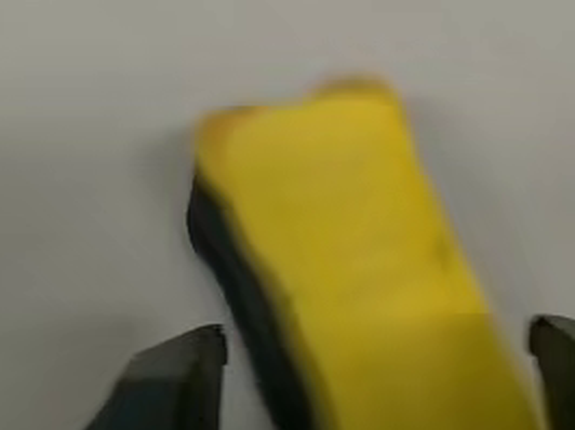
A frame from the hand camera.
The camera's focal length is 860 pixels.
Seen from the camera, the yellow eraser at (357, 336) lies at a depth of 11.2 centimetres.
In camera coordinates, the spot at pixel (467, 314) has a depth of 11.8 centimetres.
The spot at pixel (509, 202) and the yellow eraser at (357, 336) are 4.8 centimetres apart.
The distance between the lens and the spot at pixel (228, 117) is 12.5 centimetres.
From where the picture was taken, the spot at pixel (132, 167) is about 14.2 centimetres away.
